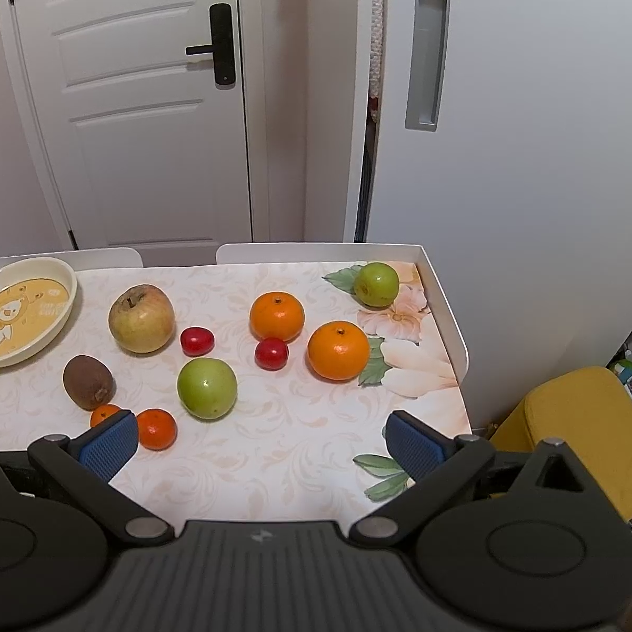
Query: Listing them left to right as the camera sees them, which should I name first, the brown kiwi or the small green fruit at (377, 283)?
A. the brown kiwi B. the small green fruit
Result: A
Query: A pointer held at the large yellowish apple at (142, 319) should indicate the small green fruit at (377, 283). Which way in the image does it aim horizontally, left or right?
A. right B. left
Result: A
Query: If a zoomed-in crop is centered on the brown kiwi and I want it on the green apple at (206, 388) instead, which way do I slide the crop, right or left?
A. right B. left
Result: A
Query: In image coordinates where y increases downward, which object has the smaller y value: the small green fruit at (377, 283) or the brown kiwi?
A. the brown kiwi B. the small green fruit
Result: B
